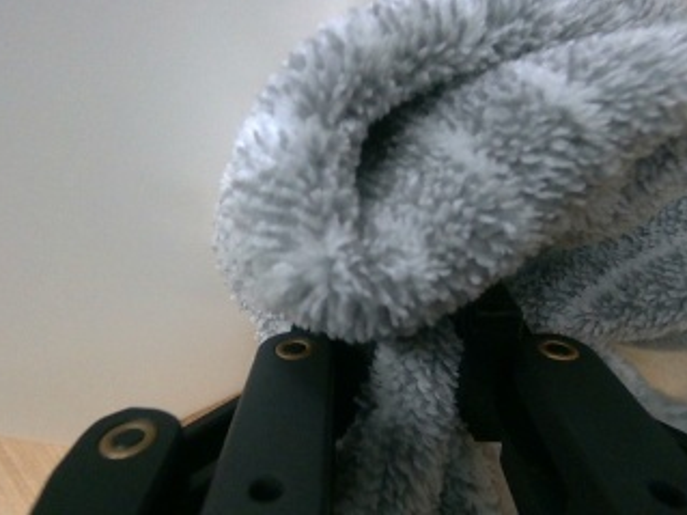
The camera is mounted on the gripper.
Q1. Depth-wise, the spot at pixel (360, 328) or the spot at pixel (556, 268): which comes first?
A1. The spot at pixel (360, 328).

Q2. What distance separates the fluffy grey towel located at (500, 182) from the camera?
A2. 6.5 cm.

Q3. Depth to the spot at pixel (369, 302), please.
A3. 6.8 cm.

